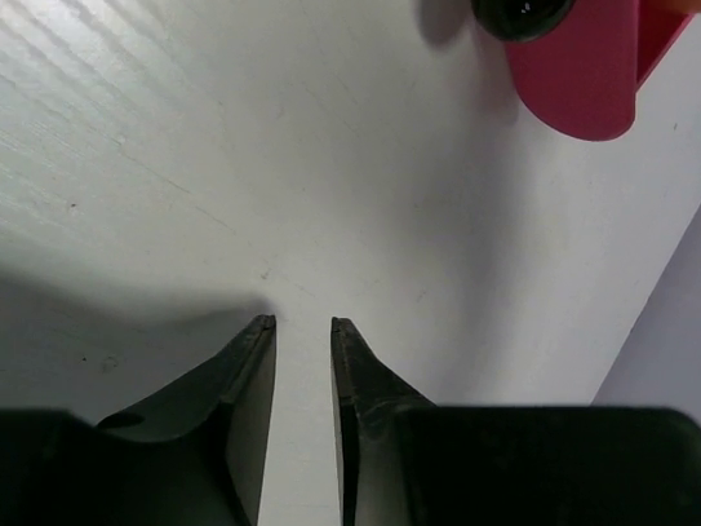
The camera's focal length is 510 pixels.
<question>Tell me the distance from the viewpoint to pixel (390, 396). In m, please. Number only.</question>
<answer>0.088</answer>
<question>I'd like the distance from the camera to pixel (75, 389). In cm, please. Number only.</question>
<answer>12.0</answer>
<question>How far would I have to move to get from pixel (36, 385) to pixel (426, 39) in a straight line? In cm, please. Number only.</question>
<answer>15.2</answer>
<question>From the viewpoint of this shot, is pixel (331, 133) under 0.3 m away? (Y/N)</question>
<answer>Y</answer>
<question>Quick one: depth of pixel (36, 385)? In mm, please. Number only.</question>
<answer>112</answer>
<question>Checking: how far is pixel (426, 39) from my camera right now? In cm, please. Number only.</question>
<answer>16.9</answer>
